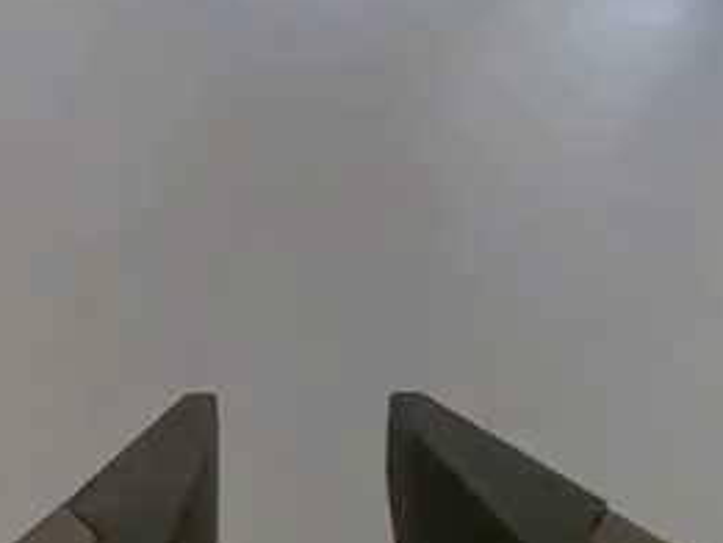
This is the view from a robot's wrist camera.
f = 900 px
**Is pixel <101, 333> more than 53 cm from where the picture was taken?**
No

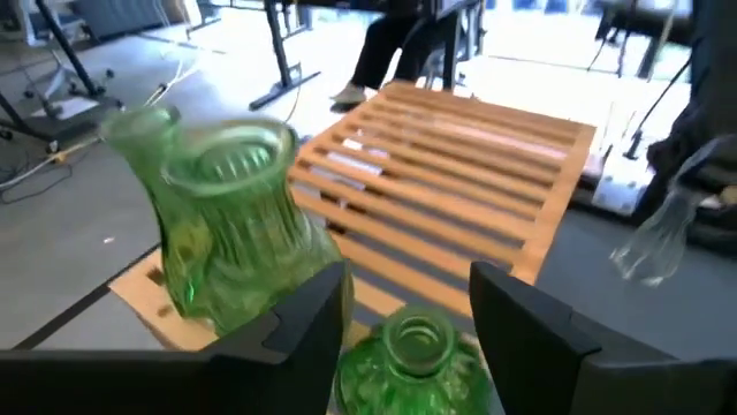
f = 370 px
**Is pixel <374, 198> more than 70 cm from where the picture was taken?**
No

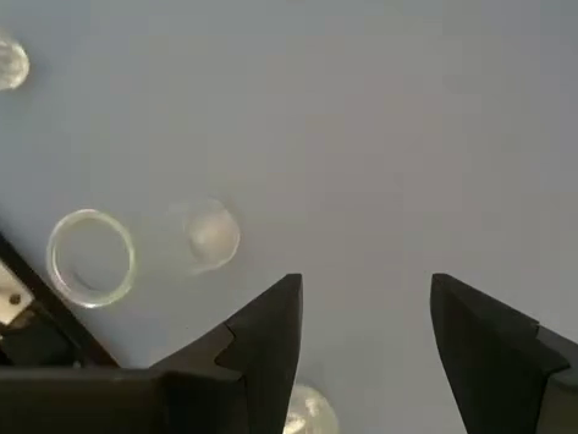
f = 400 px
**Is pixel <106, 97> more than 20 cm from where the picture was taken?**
Yes

